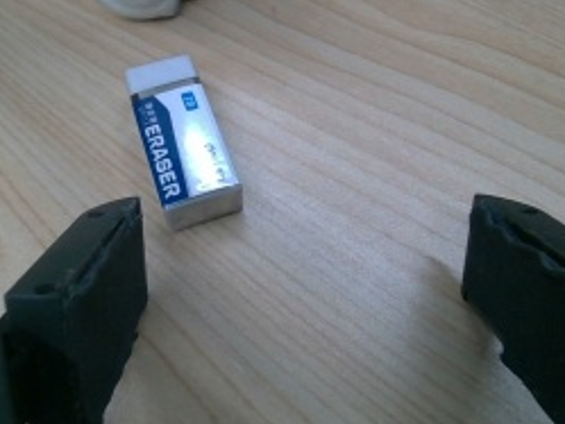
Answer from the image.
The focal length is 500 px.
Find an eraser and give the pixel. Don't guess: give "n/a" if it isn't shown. [184, 155]
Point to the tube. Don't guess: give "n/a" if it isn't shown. n/a
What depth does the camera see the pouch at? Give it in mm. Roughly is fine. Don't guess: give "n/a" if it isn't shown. n/a
